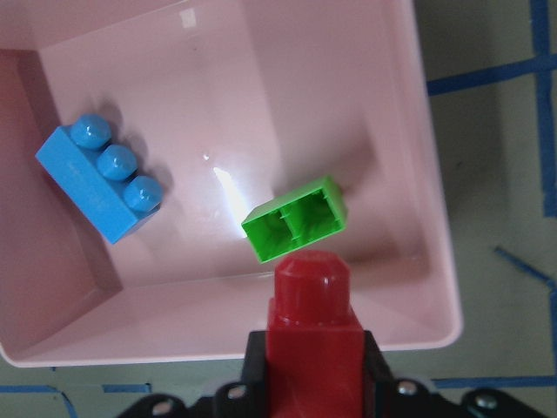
Tell me the distance between the camera and pixel <91, 68>.
A) 54cm
B) 33cm
C) 20cm
Answer: B
Give me the range from the camera to pixel <378, 295>.
A) 27cm
B) 8cm
C) 15cm
D) 48cm
Answer: A
From the camera, how far is pixel <104, 124>?
A) 59cm
B) 32cm
C) 109cm
Answer: B
If I'm looking through this camera, how far away is pixel <380, 228>?
A) 4cm
B) 8cm
C) 16cm
D) 31cm
Answer: D
In the actual world, pixel <104, 124> is how far from pixel <522, 276>?
A) 34cm
B) 72cm
C) 49cm
Answer: A
How far is pixel <452, 273> from me, looking through this camera?
A) 10cm
B) 20cm
Answer: B
From this vantage point, how far off is pixel <522, 276>?
A) 30cm
B) 49cm
Answer: A
